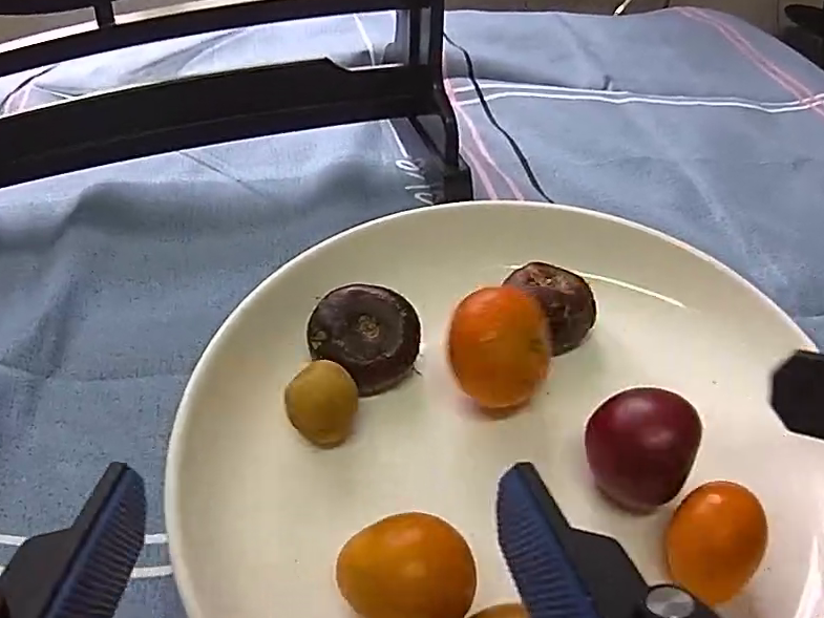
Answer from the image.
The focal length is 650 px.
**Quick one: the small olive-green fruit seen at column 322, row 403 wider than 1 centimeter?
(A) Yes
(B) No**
A

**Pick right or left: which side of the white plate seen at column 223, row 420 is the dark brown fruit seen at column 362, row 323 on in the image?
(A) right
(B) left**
A

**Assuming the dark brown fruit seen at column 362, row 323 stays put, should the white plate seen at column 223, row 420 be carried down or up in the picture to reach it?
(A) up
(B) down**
A

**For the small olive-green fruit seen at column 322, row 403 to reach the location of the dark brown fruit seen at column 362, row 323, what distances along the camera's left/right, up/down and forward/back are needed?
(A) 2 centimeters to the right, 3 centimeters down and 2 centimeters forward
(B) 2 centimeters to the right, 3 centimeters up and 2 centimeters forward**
B

